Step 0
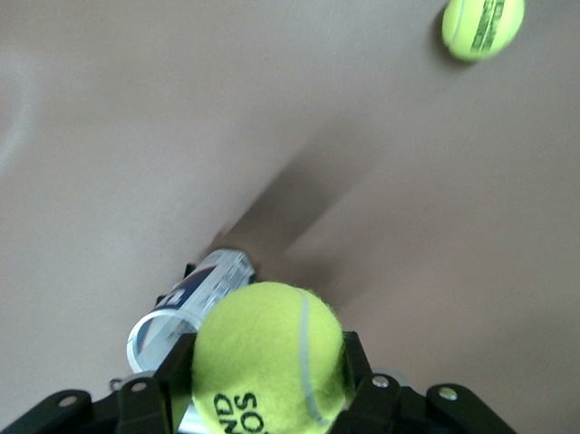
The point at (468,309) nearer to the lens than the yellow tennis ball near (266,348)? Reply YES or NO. NO
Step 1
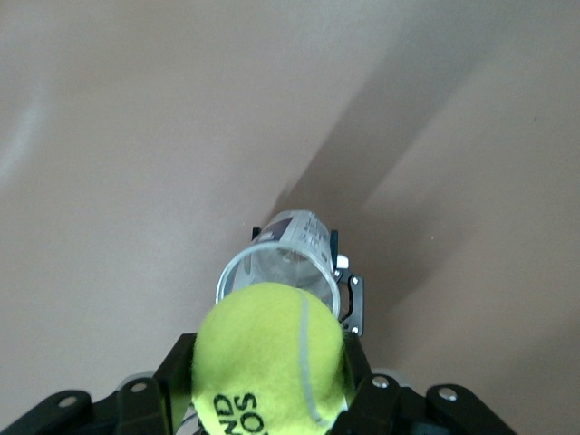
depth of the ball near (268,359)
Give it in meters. 0.126
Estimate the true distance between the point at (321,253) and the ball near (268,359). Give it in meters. 0.111
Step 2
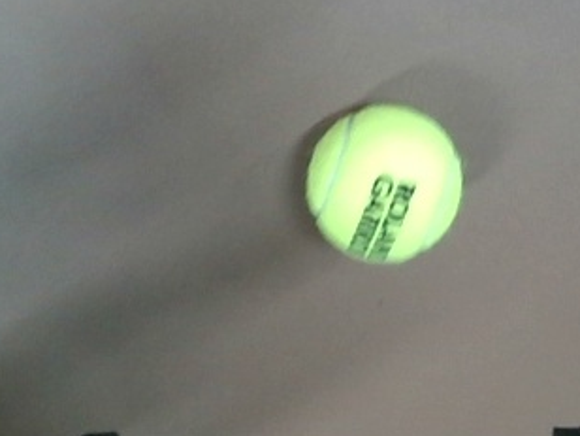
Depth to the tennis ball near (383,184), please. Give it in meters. 0.295
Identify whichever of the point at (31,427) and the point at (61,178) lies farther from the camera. point at (31,427)
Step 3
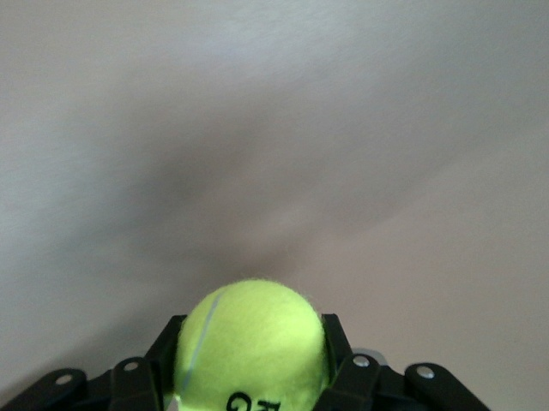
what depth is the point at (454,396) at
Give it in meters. 0.093
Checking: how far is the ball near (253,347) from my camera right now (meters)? 0.116
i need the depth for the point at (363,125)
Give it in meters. 0.223
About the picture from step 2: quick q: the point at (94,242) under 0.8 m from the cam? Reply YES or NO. YES
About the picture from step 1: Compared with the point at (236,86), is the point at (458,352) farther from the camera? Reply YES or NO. YES
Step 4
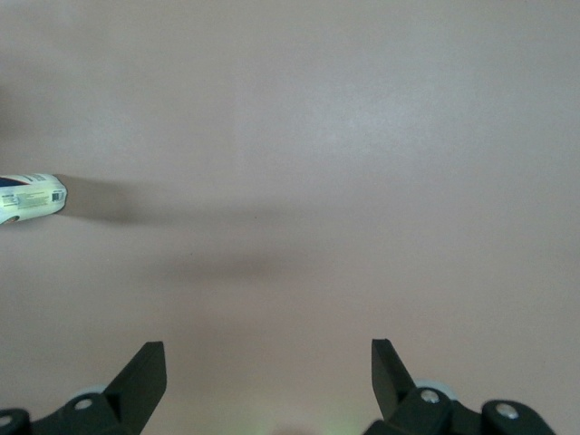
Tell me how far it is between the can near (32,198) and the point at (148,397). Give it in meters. 0.557
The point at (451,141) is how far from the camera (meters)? 0.591
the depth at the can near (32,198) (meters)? 0.553
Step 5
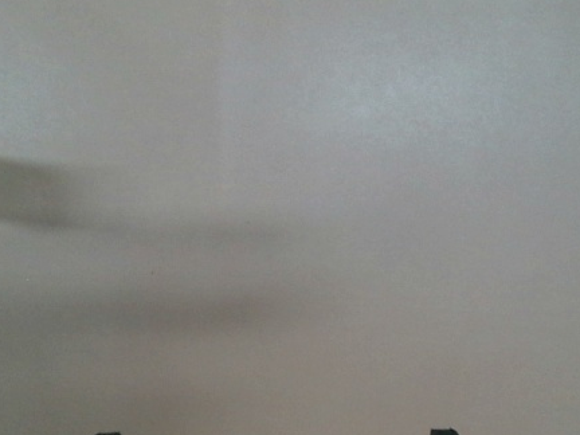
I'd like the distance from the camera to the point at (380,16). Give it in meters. 0.607
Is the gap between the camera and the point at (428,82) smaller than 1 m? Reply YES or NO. YES
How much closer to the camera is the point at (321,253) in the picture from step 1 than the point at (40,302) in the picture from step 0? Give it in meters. 0.330
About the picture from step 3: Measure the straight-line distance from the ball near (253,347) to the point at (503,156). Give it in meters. 0.234
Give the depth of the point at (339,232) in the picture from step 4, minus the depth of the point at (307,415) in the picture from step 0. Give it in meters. 0.504
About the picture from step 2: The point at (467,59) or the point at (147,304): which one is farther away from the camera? point at (147,304)
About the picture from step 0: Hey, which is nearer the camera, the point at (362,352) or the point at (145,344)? point at (362,352)
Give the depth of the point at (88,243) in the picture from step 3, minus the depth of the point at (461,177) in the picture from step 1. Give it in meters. -0.148
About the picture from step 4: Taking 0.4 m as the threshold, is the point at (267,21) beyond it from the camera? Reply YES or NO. YES
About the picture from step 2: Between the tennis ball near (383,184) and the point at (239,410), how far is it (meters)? 0.184
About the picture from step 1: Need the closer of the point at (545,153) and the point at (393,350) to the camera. point at (545,153)
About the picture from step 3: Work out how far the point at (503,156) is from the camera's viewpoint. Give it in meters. 0.243
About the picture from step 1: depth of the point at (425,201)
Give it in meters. 0.396
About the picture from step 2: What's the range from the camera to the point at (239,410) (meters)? 0.418
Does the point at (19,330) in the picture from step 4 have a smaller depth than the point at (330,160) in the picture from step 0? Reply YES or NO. NO
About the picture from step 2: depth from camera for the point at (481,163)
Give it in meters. 0.357
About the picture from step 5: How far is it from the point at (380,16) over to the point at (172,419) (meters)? 0.575
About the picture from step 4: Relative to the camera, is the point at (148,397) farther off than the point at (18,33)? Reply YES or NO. NO
